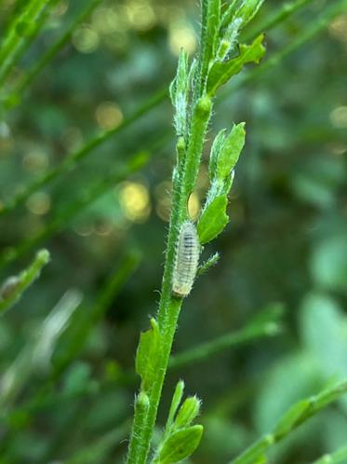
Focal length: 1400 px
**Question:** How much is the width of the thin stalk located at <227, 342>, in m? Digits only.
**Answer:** 0.002

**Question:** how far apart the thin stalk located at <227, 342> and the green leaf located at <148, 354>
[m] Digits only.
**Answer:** 0.060

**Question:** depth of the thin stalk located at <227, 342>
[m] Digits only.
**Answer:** 0.215

